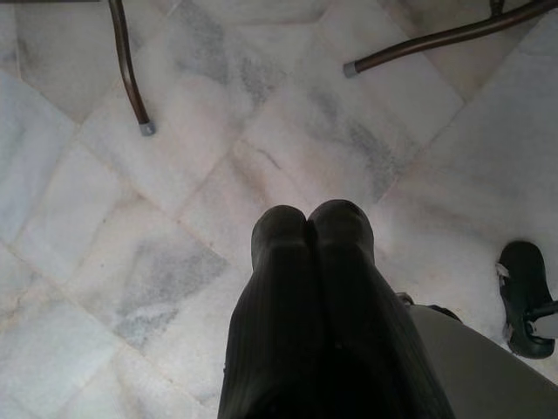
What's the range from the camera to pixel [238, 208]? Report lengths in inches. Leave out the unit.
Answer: 25.0
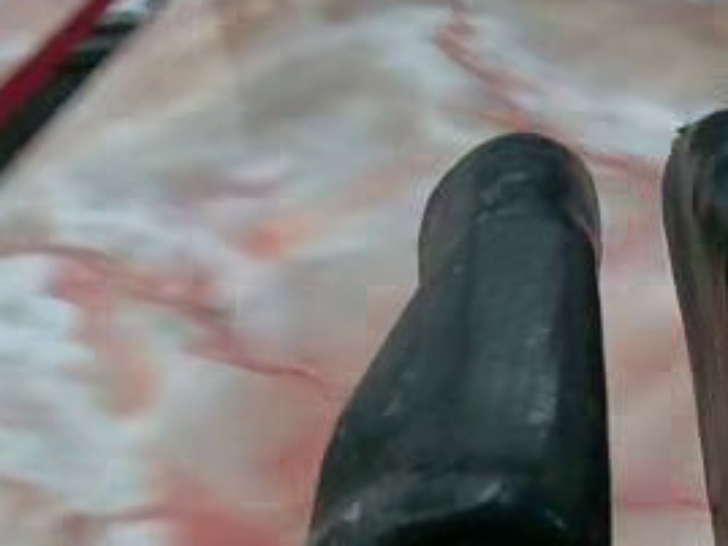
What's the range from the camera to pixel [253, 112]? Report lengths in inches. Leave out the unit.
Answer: 19.5
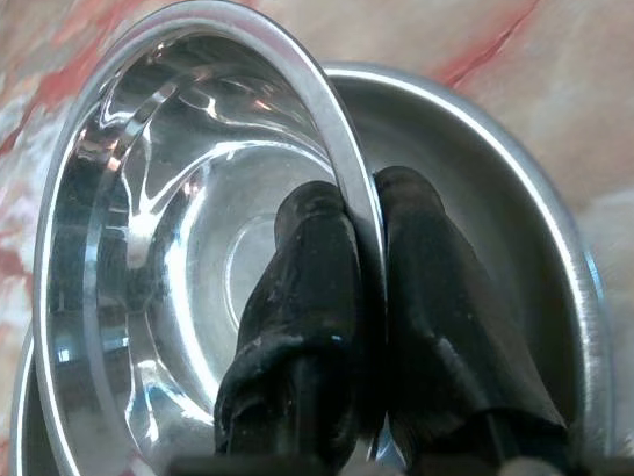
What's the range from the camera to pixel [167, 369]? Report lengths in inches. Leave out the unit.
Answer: 5.9
